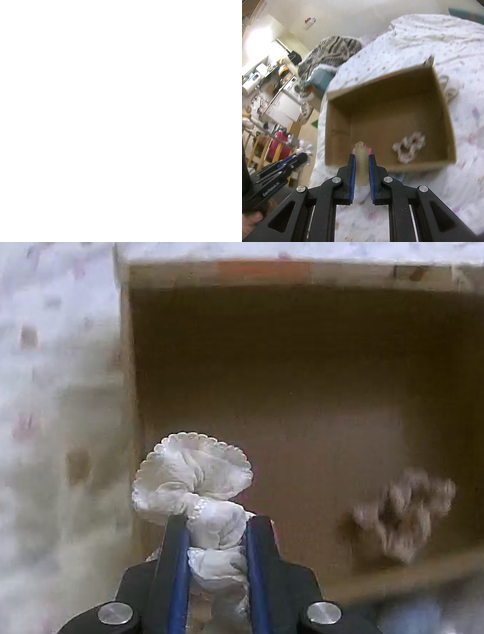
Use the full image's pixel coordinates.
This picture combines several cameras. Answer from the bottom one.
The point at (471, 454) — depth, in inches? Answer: 13.5 in.
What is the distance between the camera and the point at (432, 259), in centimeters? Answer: 59.9 cm.
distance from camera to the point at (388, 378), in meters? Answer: 0.357 m.
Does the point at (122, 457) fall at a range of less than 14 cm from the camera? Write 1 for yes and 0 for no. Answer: 0
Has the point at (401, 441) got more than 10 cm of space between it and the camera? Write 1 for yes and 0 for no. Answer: 1
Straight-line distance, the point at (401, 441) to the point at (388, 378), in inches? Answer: 2.2 in.
